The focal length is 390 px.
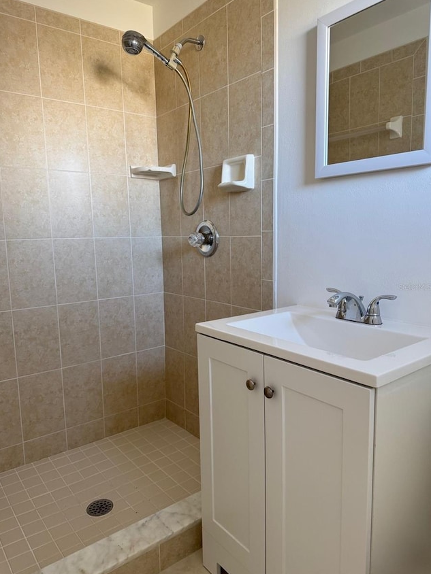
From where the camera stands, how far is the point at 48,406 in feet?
6.77

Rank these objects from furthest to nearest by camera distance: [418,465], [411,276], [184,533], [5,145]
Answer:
[5,145], [184,533], [411,276], [418,465]

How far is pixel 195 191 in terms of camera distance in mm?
2064

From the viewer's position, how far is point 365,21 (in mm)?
1242

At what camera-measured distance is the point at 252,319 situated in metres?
1.37

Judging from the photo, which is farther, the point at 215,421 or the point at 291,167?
the point at 291,167

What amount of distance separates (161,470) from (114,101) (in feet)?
6.44

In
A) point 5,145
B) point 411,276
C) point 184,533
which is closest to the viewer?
point 411,276

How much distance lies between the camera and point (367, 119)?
1278 millimetres

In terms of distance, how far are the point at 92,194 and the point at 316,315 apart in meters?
1.39

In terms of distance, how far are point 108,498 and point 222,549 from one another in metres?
0.64

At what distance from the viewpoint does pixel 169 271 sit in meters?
2.34

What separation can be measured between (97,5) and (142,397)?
2189 millimetres

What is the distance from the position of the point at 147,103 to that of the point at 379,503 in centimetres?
221

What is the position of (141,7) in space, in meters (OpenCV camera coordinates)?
(-0.41, -1.56, 2.16)

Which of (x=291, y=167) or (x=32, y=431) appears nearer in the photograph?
(x=291, y=167)

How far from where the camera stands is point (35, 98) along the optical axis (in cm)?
189

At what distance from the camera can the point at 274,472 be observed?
1087mm

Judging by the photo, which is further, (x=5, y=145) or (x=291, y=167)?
(x=5, y=145)

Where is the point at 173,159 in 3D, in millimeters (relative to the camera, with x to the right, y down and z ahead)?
(-235, -722, 2188)

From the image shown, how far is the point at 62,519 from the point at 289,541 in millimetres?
1026

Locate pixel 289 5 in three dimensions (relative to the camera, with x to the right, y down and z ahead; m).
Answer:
(0.28, -1.07, 1.47)

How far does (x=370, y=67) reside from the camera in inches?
49.5
